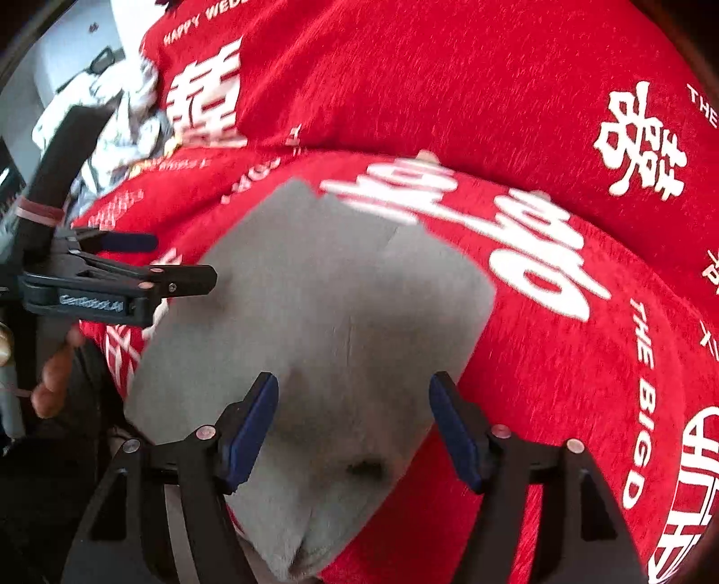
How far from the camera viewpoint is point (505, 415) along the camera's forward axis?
16.8cm

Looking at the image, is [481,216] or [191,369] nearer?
[191,369]

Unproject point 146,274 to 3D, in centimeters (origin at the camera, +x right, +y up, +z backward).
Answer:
(-10.7, 1.7, -11.4)

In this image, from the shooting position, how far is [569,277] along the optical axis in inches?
9.34

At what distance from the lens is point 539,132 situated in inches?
10.22

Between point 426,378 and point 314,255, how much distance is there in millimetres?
131

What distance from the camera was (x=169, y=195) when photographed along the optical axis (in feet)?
1.399

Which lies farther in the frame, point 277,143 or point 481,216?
point 277,143

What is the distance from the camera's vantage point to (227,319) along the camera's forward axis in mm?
179

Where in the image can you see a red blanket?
[517, 90]

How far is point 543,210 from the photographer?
1.060ft

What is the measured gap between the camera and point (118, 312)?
3.75 inches

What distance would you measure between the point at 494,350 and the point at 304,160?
17.57 inches

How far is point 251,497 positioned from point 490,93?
48.9 cm

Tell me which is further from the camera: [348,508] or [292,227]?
[292,227]

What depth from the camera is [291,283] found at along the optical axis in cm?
20.0

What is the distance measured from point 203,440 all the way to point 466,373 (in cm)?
17.9

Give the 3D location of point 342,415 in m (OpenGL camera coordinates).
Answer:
(-0.005, -0.055, -0.135)
